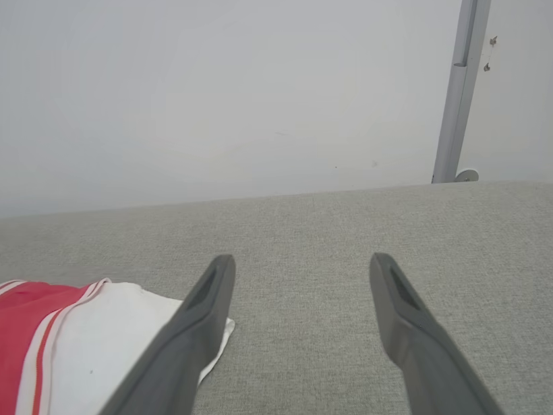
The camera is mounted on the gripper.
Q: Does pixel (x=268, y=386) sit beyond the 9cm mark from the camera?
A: yes
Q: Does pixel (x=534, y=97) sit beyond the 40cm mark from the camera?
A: yes
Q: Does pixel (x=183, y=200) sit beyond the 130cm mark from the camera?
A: no
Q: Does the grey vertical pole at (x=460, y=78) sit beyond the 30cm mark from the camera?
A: yes
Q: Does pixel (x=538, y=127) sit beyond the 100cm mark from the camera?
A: no
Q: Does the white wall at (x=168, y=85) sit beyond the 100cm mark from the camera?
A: no
